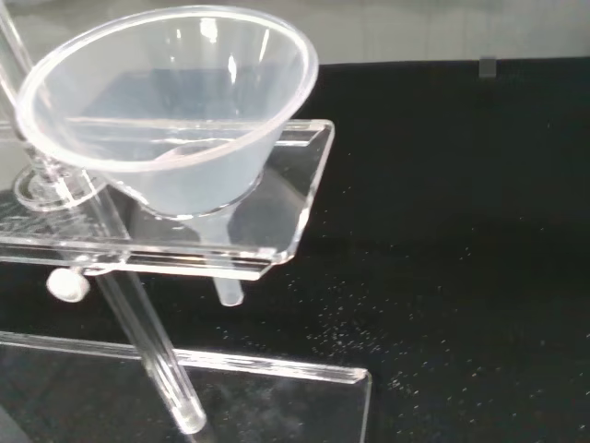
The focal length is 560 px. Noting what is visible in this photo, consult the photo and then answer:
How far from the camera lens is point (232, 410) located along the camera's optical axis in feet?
1.106

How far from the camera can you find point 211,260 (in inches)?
6.78

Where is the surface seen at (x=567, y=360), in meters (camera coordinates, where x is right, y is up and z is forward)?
(0.159, -0.081, 0.334)

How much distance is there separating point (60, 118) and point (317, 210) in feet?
1.027

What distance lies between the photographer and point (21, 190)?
20.9 centimetres

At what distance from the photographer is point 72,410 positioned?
0.354m

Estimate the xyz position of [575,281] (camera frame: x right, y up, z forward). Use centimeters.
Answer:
(18.5, -3.9, 37.8)

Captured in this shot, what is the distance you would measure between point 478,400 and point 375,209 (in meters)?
0.184

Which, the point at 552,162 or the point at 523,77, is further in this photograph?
the point at 523,77

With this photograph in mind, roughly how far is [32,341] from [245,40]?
30.8cm

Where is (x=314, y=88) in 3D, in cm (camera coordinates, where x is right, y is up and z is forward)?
(2.0, 15.3, 64.2)

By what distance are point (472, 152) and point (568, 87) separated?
0.147 meters

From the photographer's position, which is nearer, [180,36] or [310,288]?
[180,36]

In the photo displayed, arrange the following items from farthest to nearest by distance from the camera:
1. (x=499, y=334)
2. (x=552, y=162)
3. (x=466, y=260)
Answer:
(x=552, y=162)
(x=466, y=260)
(x=499, y=334)

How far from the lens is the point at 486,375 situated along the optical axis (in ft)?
1.097

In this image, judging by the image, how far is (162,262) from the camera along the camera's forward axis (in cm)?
17.8

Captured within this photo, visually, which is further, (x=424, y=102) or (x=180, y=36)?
(x=424, y=102)

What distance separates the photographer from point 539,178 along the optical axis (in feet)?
1.524

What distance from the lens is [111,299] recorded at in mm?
252

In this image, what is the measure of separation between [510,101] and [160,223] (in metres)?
0.469

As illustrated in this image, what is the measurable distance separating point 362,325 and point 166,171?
0.813 feet

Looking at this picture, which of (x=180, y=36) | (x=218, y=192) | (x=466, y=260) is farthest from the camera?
(x=466, y=260)

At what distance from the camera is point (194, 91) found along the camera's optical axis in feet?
0.675
